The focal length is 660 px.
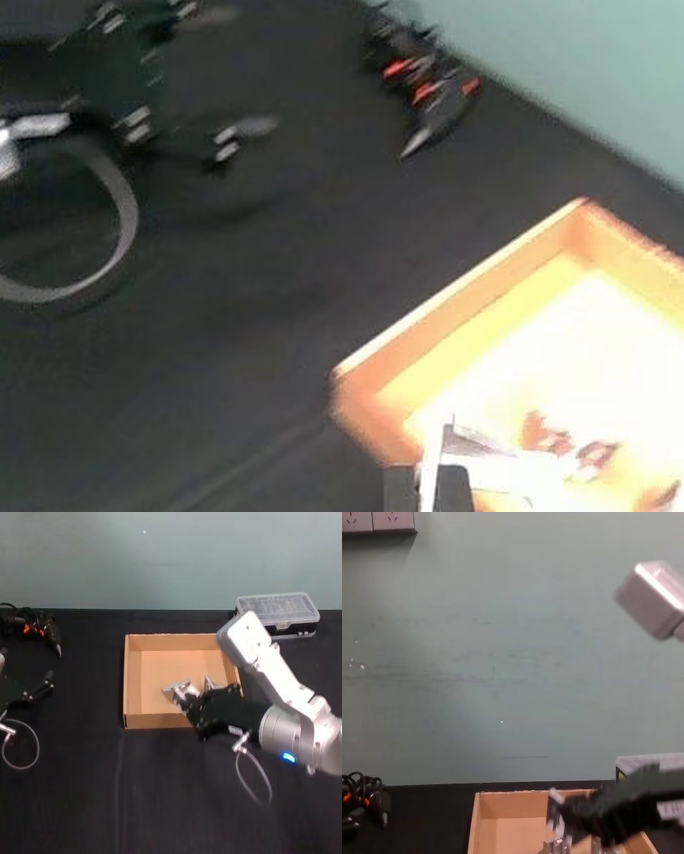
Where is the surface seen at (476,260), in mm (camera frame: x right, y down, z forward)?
(87, 3, 418)

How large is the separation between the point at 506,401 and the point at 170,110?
0.334 meters

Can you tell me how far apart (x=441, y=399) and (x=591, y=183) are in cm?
23.4

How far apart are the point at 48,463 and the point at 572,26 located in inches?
29.77

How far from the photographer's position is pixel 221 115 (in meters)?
0.510

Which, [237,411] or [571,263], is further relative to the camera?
[571,263]

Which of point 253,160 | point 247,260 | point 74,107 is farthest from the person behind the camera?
point 253,160

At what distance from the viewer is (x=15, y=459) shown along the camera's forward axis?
30.5 cm

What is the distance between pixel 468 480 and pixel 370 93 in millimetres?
437

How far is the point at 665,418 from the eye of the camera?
34.0 centimetres

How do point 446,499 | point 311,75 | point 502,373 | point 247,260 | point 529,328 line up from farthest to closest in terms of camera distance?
point 311,75 → point 247,260 → point 529,328 → point 502,373 → point 446,499

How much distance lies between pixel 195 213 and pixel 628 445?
290 mm

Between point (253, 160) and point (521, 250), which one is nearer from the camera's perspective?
point (521, 250)

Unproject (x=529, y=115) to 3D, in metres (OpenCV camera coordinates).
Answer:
(0.157, -0.117, 0.539)

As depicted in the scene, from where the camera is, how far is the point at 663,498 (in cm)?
28.3

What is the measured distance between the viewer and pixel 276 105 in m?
0.524

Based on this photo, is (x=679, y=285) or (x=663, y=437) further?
(x=679, y=285)

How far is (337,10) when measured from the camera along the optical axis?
0.647 meters

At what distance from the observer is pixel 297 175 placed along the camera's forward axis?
0.465m

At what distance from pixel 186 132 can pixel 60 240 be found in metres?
0.132

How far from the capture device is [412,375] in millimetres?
349

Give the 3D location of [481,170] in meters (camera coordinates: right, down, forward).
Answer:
(0.104, -0.064, 0.483)

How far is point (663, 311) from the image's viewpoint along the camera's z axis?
0.387 metres
